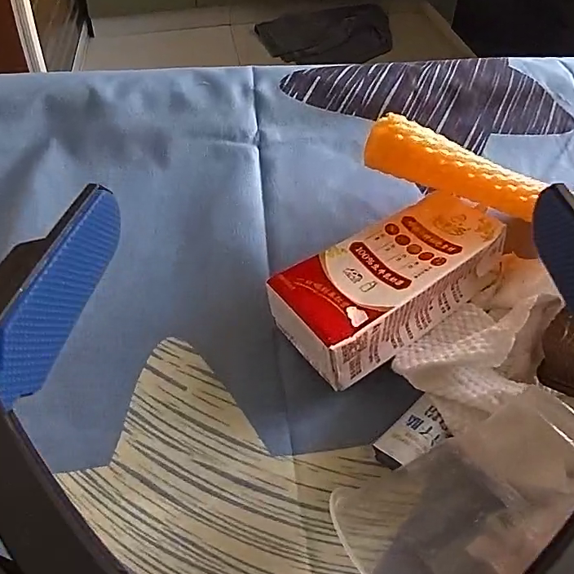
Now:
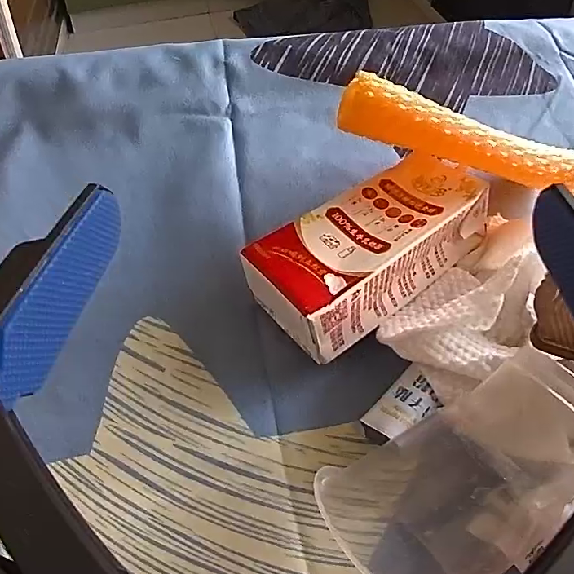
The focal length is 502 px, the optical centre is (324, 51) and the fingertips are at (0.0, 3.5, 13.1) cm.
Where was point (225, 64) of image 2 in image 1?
[254, 92]
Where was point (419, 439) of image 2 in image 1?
[428, 466]
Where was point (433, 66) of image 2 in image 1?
[456, 103]
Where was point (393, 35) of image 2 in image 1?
[419, 70]
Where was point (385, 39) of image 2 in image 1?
[411, 74]
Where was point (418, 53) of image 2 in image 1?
[443, 89]
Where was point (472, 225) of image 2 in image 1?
[488, 263]
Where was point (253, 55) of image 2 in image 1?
[282, 84]
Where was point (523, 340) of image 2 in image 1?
[531, 376]
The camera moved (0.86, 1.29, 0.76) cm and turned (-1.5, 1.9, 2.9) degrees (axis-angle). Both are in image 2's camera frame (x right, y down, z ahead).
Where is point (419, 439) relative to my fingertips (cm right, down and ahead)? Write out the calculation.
Match in image 1: (428, 466)
Lens distortion: too large to triangulate
Depth ≈ 13.9 cm
Right of the camera ≈ 3.4 cm
Down from the camera ≈ 14.0 cm
From the fingertips = (right, down, depth) - fingertips = (3.4, 14.0, 13.9) - (0.0, 3.5, 13.1) = (3.4, 10.5, 0.8) cm
Between the fingers? no
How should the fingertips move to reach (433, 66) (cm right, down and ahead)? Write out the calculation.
Match in image 1: (456, 103)
Lens distortion: small
Corrected for the turn = (456, 103) rotated by (1.5, -1.9, -2.9) degrees = (440, 83)
Parallax in y = 83 - 66 = 17 px
Pixels from centre = 83 - 51 = 32 px
Depth = (focal length × move down - pixels from centre × move ahead) / parallax = (502 × 1.29 - 32 × 0.76) / 17 = (647.58 - 24.32) / 17 = 623.26 / 17 = 36.7 cm
Right of the camera = (x - centre x) × depth / focal length = (433 - 324) × 36.7 / 502 = 8.0 cm
Down from the camera = (y - centre y) × depth / focal length = (66 - 51) × 36.7 / 502 = 1.1 cm
From the fingertips = (right, down, depth) - fingertips = (8.0, 1.1, 36.7) - (0.0, 3.5, 13.1) = (8.0, -2.4, 23.6) cm
Between the fingers? no
